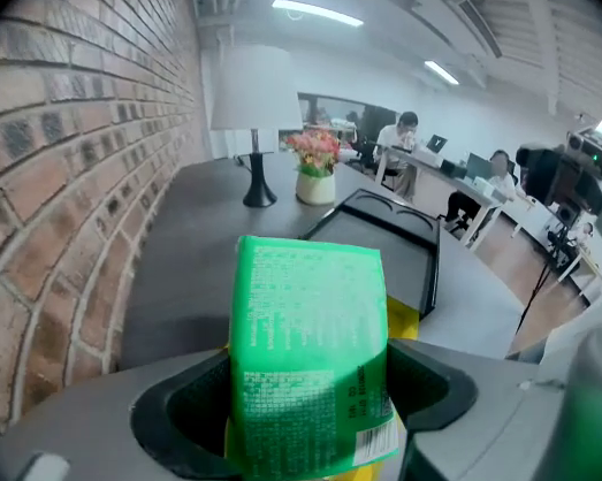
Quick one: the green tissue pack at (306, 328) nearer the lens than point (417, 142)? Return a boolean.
true
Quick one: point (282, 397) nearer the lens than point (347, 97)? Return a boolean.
true
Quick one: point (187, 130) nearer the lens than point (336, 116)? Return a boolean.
true
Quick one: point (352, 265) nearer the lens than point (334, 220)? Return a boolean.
true
